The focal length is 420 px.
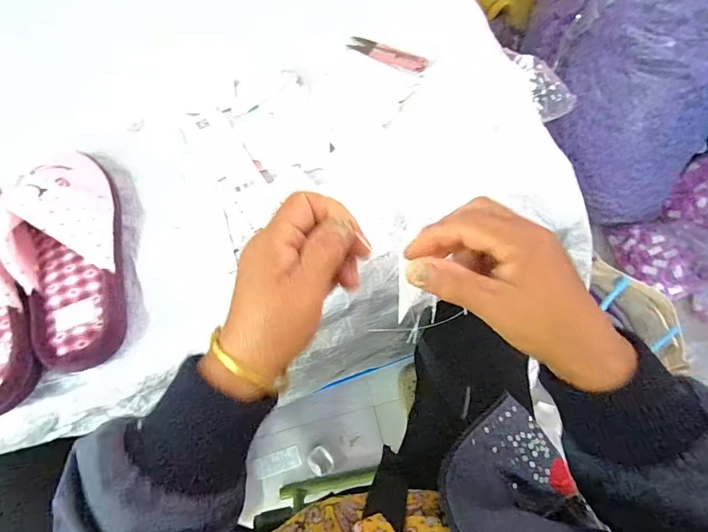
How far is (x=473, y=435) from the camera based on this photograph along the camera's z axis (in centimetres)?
38.5

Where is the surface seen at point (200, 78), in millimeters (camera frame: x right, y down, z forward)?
(-191, -233, 521)

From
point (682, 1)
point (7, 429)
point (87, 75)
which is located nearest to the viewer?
point (7, 429)

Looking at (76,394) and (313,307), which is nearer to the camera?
(313,307)

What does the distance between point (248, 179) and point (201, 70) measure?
0.642 feet

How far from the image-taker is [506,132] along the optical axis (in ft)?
1.448

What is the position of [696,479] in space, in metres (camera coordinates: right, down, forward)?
(0.192, 0.120, 0.234)

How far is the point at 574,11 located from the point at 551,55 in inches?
3.34

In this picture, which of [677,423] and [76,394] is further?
[76,394]

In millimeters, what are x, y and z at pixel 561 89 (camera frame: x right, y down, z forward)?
(223, -190, 450)

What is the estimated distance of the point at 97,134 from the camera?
0.486 m

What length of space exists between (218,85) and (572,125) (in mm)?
682

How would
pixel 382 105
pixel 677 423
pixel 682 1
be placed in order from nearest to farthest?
pixel 677 423
pixel 382 105
pixel 682 1

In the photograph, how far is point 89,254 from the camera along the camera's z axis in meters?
0.393

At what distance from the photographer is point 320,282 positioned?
0.252m

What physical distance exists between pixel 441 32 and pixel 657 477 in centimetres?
53.5

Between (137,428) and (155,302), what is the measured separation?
17.8 cm

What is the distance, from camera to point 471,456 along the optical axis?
0.369m

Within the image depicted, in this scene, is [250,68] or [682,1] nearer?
[250,68]

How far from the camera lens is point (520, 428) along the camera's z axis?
413mm

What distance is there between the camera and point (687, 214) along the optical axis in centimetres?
91.8

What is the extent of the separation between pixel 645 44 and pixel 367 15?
495mm

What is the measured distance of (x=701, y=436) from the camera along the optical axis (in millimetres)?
240
